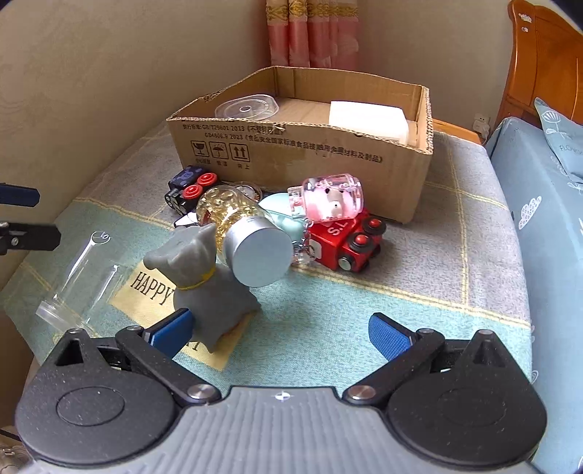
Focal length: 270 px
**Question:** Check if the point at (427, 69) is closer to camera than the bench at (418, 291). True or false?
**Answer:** false

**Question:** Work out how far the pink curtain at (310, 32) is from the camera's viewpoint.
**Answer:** The camera is 0.573 m from the pink curtain at (310, 32).

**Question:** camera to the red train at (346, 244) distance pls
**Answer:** It's 0.182 m away.

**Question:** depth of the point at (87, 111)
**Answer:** It's 0.282 m away.

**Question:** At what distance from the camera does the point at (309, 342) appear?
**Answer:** 0.164 m.

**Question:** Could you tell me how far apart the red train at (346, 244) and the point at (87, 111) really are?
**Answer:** That's roughly 0.401 m.

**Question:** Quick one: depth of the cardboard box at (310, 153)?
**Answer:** That's 0.203 m.

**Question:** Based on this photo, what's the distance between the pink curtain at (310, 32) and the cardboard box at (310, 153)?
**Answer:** 0.644 m

